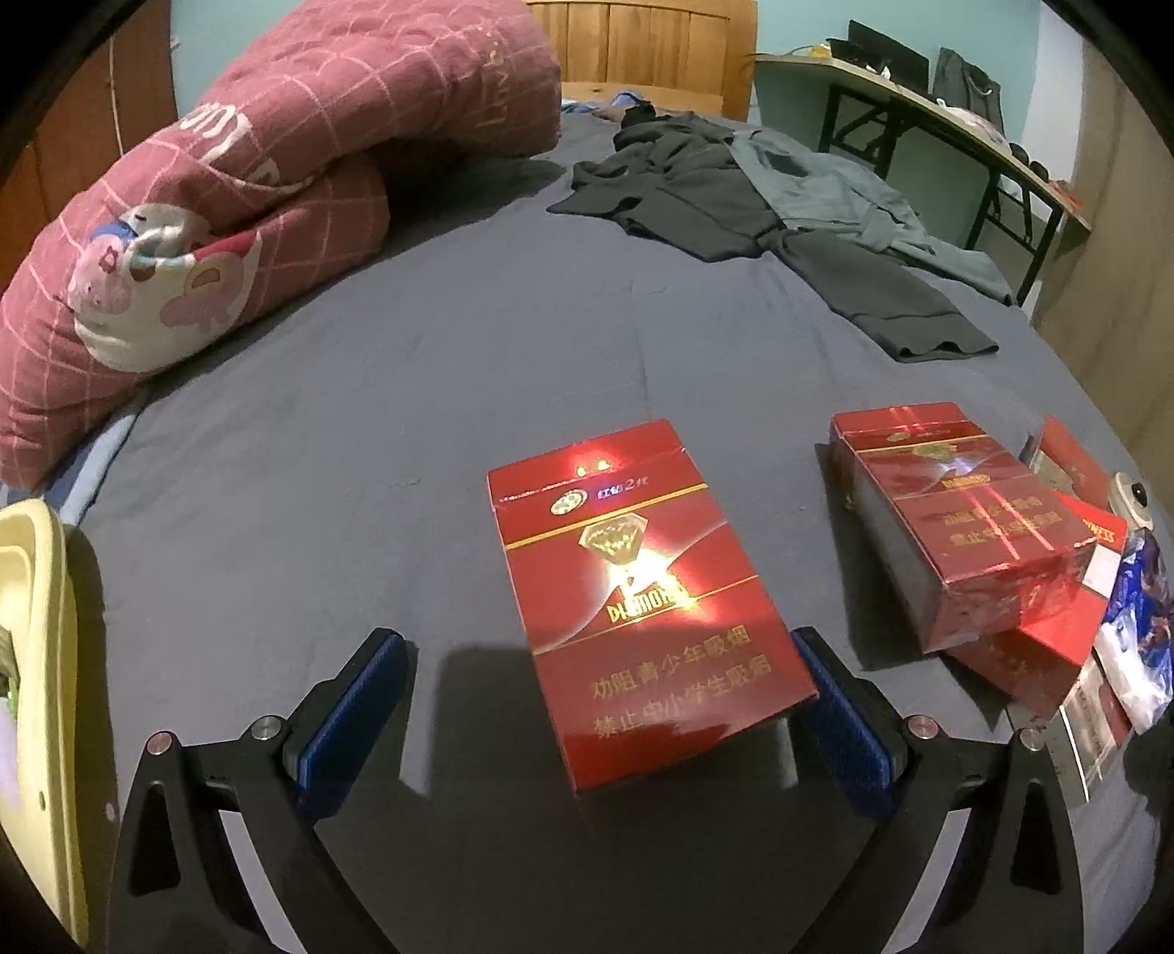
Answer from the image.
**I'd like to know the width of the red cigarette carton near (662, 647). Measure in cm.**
4.8

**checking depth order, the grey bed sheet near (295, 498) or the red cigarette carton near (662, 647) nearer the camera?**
red cigarette carton

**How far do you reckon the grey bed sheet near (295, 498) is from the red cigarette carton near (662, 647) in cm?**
13.9

